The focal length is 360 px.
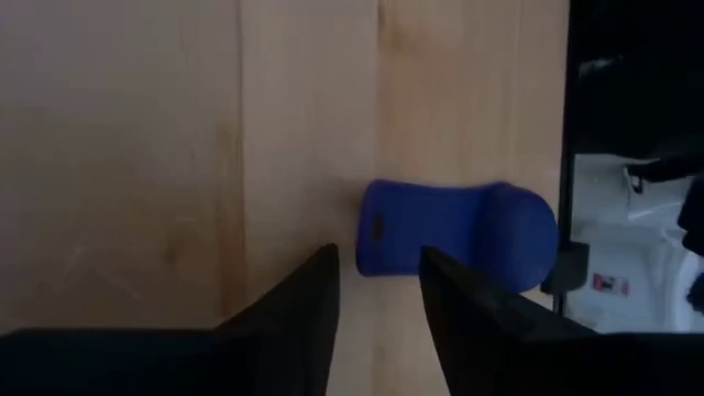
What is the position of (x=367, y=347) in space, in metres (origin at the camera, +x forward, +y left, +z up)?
(0.129, -0.005, -0.053)

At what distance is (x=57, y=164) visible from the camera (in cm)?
7.3

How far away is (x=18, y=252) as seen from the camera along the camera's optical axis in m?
0.07

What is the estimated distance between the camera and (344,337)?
122 millimetres

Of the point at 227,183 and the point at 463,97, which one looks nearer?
the point at 227,183

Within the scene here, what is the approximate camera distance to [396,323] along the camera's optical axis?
0.451 feet

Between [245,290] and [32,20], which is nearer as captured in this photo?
[32,20]

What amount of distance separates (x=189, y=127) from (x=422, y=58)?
0.09 m

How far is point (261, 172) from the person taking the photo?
0.10 m

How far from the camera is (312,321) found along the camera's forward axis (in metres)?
0.07

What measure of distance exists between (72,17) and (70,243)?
0.154 feet

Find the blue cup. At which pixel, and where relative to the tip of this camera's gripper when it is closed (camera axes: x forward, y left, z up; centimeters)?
(457, 230), offset (2.9, -3.0, 0.8)

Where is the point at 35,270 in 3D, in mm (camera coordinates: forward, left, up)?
(72, 65, -14)

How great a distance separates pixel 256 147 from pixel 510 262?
99 mm

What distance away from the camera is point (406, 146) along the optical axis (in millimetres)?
135

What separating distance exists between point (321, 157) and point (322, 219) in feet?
0.06

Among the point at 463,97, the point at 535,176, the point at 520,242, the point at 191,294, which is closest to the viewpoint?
the point at 191,294

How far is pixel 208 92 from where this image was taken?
0.09 metres
